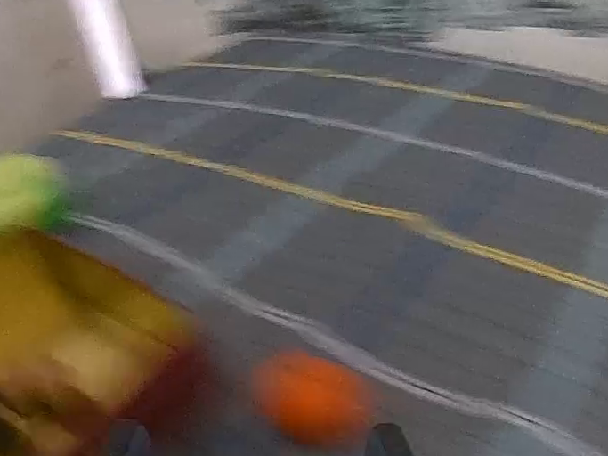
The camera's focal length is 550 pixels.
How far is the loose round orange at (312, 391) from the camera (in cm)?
22.9
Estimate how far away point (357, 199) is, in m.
0.369
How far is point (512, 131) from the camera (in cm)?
41.1
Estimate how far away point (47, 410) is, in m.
0.275
